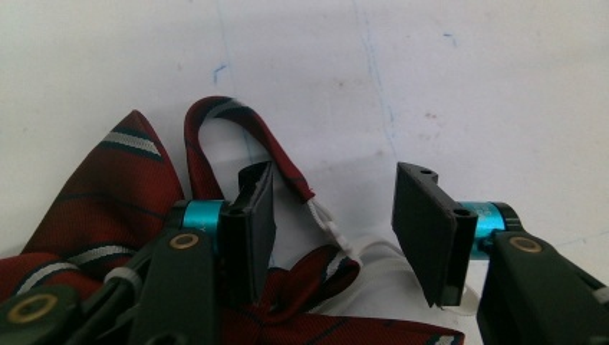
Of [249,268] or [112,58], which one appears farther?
[112,58]

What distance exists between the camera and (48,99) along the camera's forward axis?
10.7cm

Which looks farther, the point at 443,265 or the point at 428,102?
the point at 428,102

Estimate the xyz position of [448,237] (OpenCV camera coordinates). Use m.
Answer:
(0.031, 0.014, 0.067)

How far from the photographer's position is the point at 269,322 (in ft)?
0.267

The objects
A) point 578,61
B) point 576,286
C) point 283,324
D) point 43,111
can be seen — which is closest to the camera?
point 576,286

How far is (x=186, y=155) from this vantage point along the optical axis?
4.35 inches

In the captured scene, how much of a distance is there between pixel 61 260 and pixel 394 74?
126 mm

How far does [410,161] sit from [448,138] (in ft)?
0.063

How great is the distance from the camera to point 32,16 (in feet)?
0.358

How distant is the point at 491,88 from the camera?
12.9cm

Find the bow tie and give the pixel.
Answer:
(108, 194)

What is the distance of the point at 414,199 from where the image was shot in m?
0.084

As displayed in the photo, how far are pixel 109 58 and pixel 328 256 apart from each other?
0.103 m

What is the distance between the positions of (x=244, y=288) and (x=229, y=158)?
0.055 metres

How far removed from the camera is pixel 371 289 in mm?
114

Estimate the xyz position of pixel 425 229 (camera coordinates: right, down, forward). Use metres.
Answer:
(0.030, 0.014, 0.077)

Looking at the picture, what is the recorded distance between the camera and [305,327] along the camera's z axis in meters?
0.081
